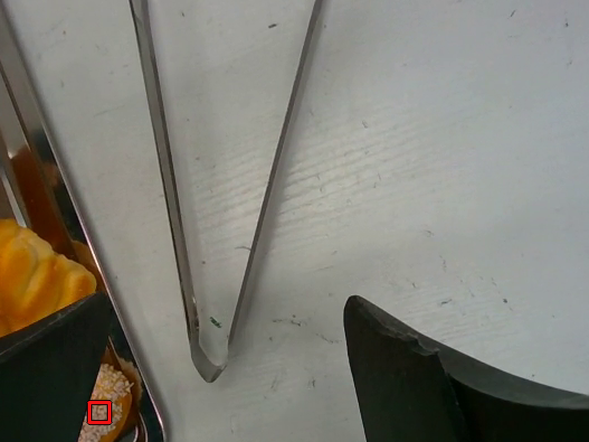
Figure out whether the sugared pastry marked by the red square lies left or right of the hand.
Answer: left
